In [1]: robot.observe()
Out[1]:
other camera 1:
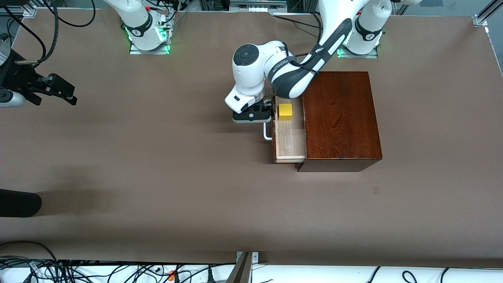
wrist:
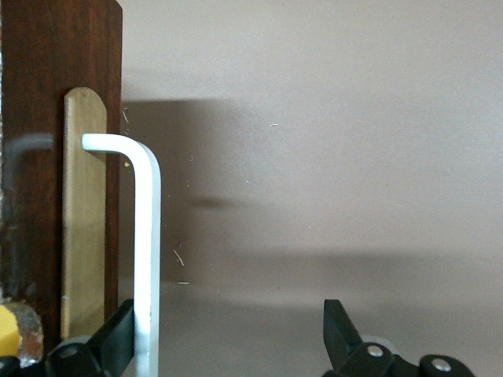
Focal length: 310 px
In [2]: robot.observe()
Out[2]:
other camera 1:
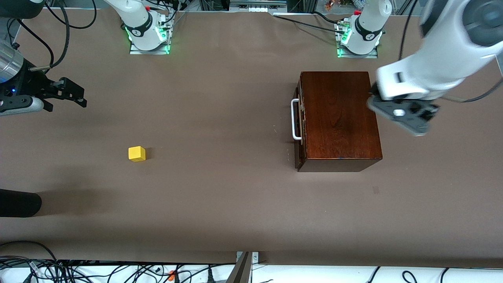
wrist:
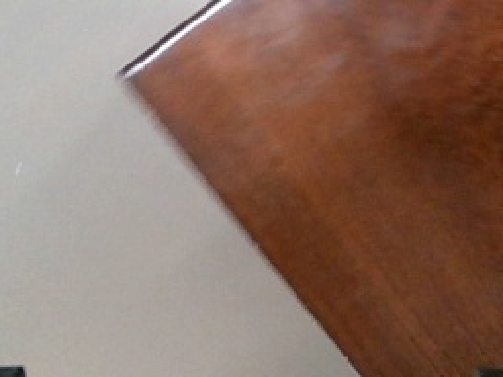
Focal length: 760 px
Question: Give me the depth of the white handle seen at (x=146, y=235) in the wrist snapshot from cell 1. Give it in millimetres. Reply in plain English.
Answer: Depth: 133 millimeters.

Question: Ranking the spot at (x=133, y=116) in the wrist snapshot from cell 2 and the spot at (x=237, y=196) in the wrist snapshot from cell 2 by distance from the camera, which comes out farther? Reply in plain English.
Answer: The spot at (x=133, y=116) in the wrist snapshot from cell 2, I'd say.

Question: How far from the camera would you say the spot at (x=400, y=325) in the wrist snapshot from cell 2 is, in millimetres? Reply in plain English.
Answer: Estimated at 403 millimeters.

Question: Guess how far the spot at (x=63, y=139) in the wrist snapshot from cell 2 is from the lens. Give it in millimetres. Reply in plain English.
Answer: 612 millimeters from the camera.

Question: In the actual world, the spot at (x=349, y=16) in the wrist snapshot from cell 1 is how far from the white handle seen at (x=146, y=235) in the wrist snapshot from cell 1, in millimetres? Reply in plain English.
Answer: approx 251 millimeters

